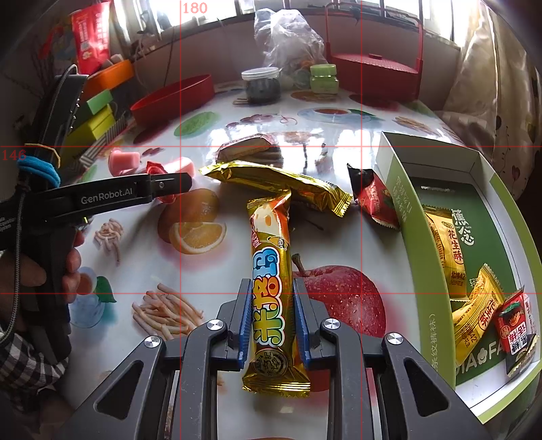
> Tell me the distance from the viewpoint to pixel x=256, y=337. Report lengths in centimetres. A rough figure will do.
9cm
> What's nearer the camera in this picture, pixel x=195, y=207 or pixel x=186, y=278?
pixel x=186, y=278
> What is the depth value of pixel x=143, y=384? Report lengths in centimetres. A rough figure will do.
4cm
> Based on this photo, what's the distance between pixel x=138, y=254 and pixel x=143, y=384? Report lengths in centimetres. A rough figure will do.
15cm
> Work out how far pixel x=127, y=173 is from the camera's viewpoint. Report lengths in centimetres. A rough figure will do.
25cm
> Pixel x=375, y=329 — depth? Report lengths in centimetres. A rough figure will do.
10cm
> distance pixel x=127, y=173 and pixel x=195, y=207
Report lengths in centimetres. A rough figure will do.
17cm
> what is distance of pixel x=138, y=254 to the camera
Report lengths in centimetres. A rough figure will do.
16cm
